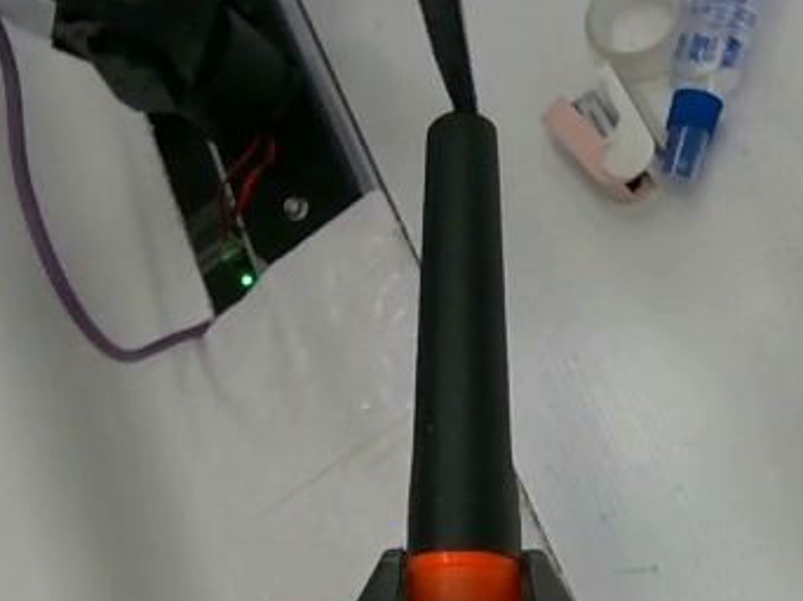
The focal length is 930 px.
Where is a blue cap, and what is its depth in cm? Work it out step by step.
Pixel: (693, 109)
Edge pixels: (673, 176), (701, 91)
Size in pixels = √((701 − 673)² + (176 − 91)²) = 89 px
Real size ≈ 3.9 cm
Depth = focal length × real size ÷ size in pixels = 930 × 3.9 ÷ 89 = 40.8 cm
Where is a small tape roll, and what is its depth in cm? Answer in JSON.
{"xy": [637, 10], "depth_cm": 45.6}
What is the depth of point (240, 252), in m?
0.532
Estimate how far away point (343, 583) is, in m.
0.463
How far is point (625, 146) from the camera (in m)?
0.417
